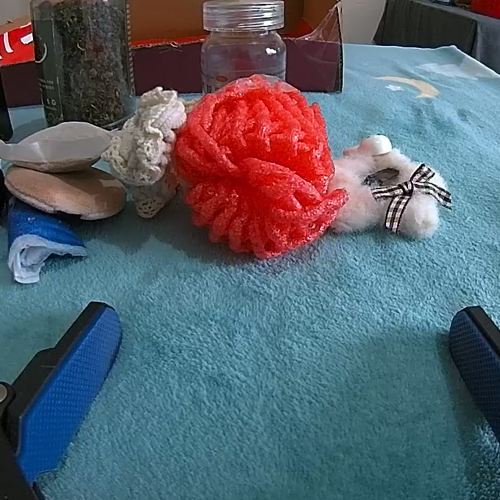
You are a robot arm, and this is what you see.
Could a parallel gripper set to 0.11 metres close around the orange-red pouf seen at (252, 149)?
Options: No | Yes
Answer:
Yes
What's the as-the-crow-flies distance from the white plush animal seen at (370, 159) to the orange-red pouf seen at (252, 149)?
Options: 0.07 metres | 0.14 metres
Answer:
0.07 metres
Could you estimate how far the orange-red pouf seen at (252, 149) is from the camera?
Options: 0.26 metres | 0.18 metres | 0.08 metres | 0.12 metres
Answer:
0.12 metres
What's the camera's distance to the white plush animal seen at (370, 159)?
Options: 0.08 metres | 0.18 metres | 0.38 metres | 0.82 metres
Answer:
0.18 metres
